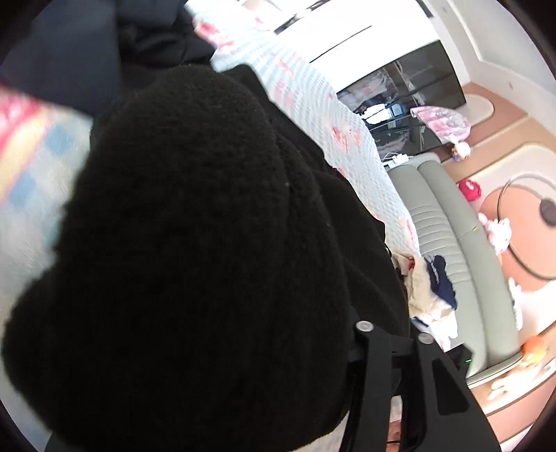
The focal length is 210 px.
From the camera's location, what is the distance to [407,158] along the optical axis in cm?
139.6

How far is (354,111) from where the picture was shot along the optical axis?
1.88 meters

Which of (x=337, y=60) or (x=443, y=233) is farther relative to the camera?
(x=337, y=60)

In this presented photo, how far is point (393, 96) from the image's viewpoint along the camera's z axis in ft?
5.46

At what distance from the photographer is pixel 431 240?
0.95 m

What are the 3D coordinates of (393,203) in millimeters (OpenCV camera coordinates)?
(528, -105, 833)

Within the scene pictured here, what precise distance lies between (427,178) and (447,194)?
233 millimetres

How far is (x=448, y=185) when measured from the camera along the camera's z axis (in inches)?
43.76

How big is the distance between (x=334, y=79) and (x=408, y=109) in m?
0.88

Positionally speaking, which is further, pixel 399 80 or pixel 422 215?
pixel 399 80

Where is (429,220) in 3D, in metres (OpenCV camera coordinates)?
(0.936, -0.041, 1.030)

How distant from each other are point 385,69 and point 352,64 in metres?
0.38

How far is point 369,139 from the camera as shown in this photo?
3.516 feet

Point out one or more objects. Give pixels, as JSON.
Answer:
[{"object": "bulky black fleece garment", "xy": [195, 226]}, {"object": "grey-green bench", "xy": [459, 243]}]

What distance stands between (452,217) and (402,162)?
0.63 m

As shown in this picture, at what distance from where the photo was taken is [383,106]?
177.3 cm

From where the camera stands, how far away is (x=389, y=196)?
2.795 ft
